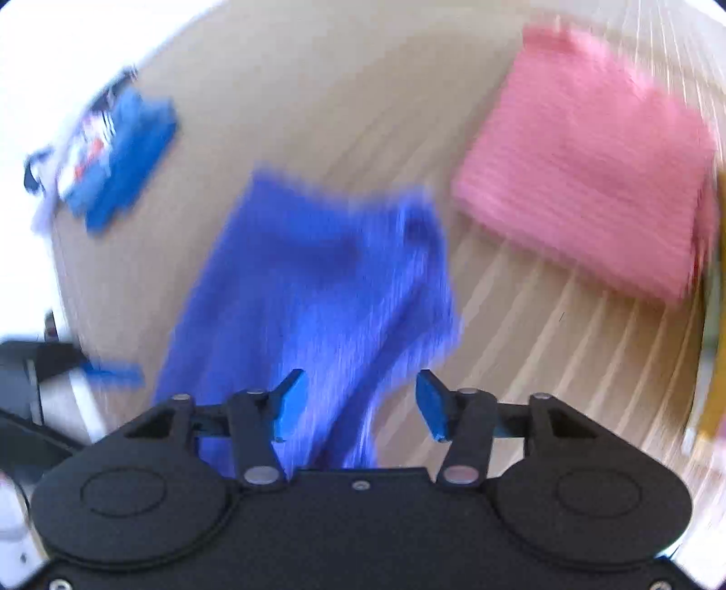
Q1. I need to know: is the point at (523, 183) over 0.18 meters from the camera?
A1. yes

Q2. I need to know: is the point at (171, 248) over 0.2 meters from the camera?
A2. yes

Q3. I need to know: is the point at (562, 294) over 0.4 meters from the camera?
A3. no

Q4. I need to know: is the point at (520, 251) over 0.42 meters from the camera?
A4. no

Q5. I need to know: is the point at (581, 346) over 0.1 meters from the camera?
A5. yes

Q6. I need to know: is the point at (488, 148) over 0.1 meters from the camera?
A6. yes

